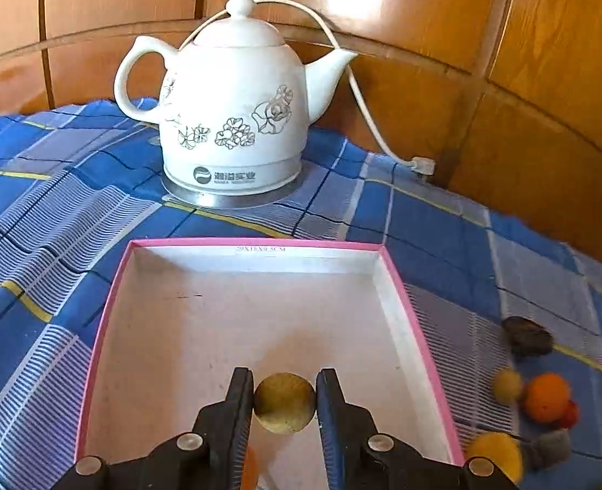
From the camera, how far is the small round yellow-green fruit located at [285, 402]? Answer in mm. Leave out the unit.
100

What's the depth to point [356, 126]? Answer in mm. Leave out the unit.
452

Which is closest to the camera between point [540, 398] and point [147, 226]?
point [540, 398]

Is point [366, 54] farther from the camera than the pink-rimmed tray located at [254, 244]? Answer yes or no.
yes

closest to cam between point [153, 397] and point [324, 335]?
point [153, 397]

What distance is point [137, 65] from the camera at? Answer in mm. Leave out the unit.
465

What is the Euclidean distance between the small round yellow-green fruit located at [285, 402] and the pink-rimmed tray located at [254, 244]? Answer in mm. Leave out the unit.
150

Point [540, 398] and point [324, 335]: distance? Answer in mm. Leave out the unit.
173

